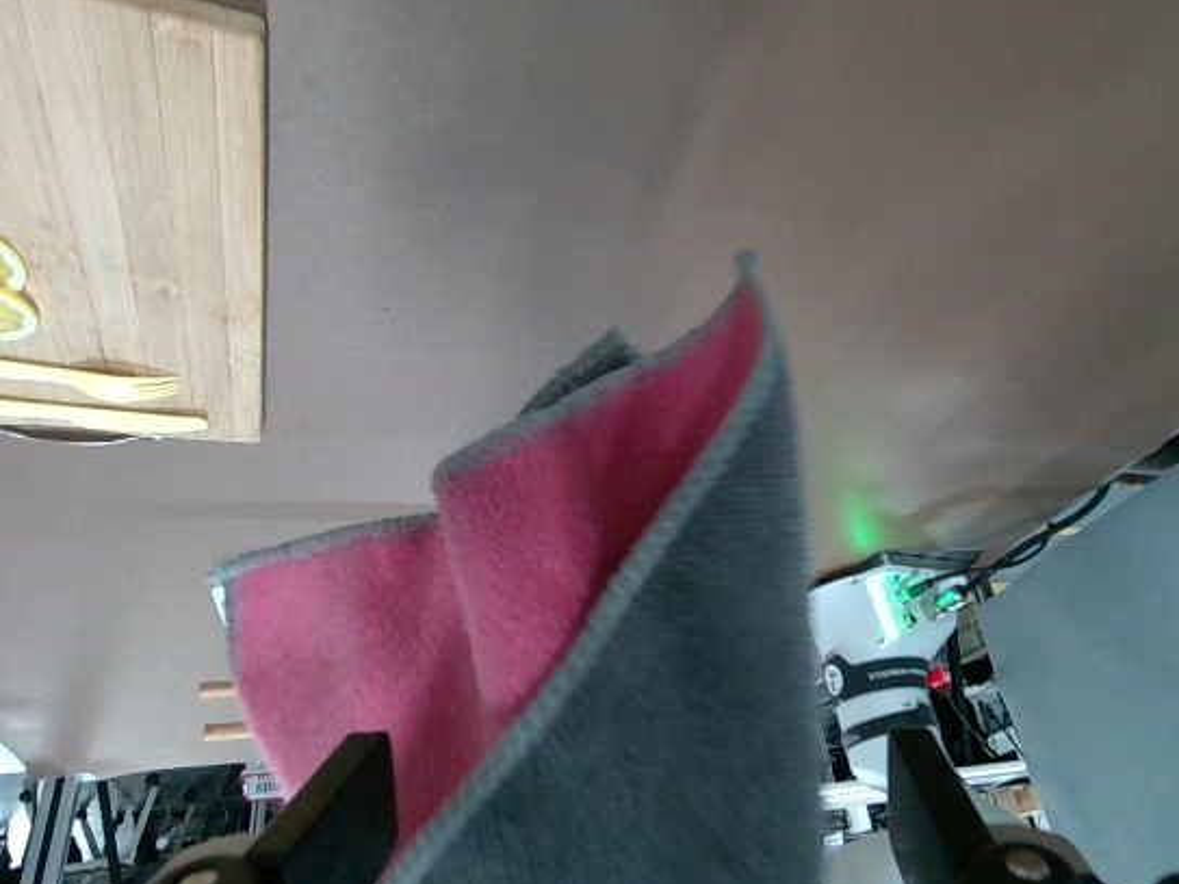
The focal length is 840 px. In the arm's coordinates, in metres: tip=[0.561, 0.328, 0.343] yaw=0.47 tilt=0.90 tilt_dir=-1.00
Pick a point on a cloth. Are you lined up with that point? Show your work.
Cloth: pixel (586, 709)
Going straight down, the gripper lands at: (632, 642)
Offset right in the picture ~ -0.011 m
Offset up in the picture ~ 0.000 m
Picture right, in the arm's axes = (cos(yaw), sin(yaw)) = (cos(0.47), sin(0.47)) = (0.892, 0.453)
Picture up, in the arm's axes = (-sin(yaw), cos(yaw)) = (-0.453, 0.892)
Move = offset right * picture right + offset up * picture up = -0.011 * (0.892, 0.453) + 0.000 * (-0.453, 0.892) = (-0.010, -0.005) m
New position = tip + move = (0.561, 0.328) + (-0.010, -0.005) = (0.551, 0.323) m
Length of the move = sqrt((-0.010)**2 + (-0.005)**2) = 0.011 m
Lined up (within 0.02 m)? 0.011 < 0.02, so yes
